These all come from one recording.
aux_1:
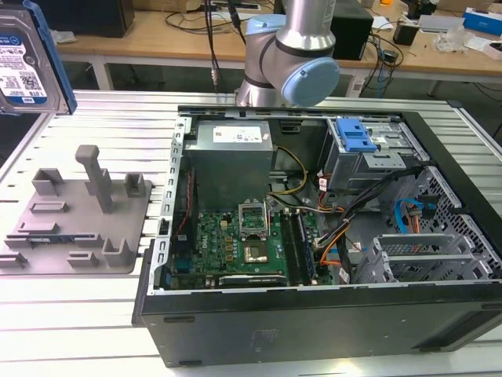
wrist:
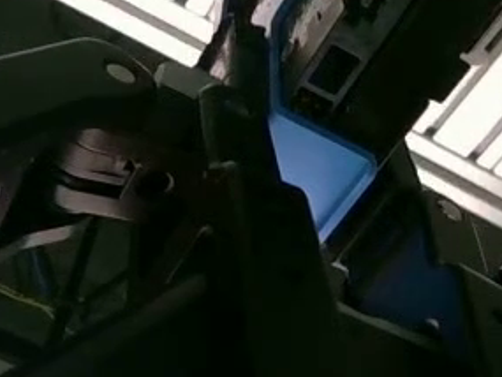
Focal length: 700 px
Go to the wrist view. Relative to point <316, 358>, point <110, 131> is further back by 0.031 meters.
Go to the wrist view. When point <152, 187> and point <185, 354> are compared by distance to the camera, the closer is point <185, 354>.
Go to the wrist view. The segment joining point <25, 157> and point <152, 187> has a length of 0.024 meters.
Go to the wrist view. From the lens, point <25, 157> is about 0.092 meters away.
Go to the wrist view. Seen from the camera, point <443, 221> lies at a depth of 0.120 meters.
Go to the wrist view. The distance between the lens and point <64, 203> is 0.105 meters.
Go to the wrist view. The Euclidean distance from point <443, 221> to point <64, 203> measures 0.063 meters.
